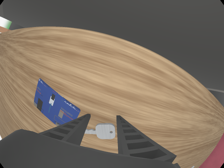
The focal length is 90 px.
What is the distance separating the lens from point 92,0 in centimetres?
15.7

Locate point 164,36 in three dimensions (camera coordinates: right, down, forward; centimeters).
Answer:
(18.3, -16.5, 22.5)

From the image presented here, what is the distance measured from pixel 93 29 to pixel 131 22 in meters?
0.22

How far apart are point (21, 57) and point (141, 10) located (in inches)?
12.13

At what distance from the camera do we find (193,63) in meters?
0.26

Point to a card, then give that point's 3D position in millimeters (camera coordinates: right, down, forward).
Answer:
(54, 105), at (-84, 31, 102)

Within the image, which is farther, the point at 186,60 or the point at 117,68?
the point at 186,60

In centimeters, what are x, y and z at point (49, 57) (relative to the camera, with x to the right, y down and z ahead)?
(-9.3, -3.9, 9.7)

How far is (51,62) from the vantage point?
0.322 feet

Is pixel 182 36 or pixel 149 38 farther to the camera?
pixel 149 38

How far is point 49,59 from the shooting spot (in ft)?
0.32

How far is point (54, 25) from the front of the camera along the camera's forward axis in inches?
14.35

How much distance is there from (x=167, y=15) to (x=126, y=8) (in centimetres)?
11.3

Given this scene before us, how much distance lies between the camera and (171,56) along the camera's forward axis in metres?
0.34

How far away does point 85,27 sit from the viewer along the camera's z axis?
1.176 ft

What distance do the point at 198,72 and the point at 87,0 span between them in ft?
1.97

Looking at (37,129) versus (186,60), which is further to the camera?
(186,60)

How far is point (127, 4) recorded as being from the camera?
0.498ft

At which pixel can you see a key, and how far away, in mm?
[103,131], 101 mm
